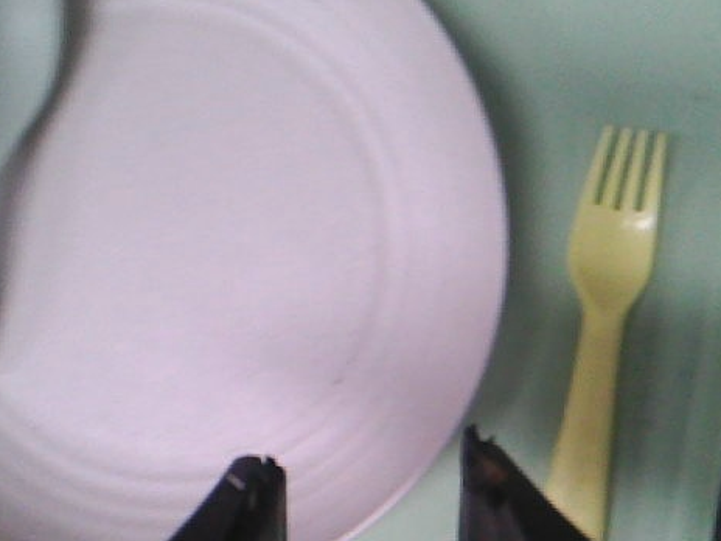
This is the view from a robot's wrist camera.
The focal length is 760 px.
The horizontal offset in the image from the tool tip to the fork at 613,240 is 3.1 in right.
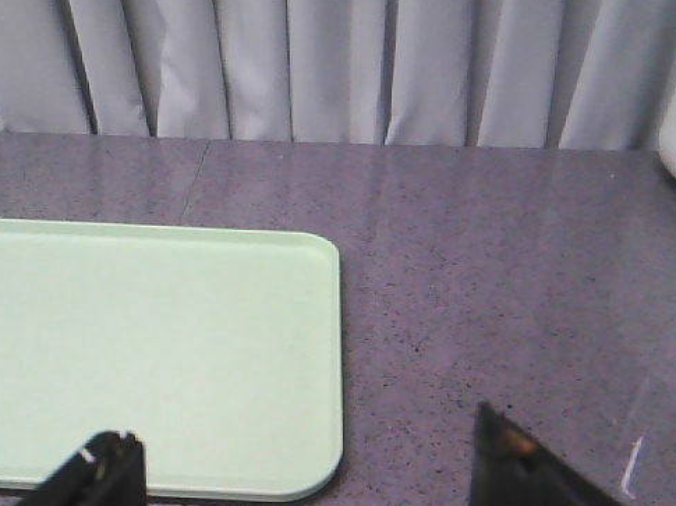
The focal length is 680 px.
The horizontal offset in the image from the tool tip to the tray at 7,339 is 7.3 in left.
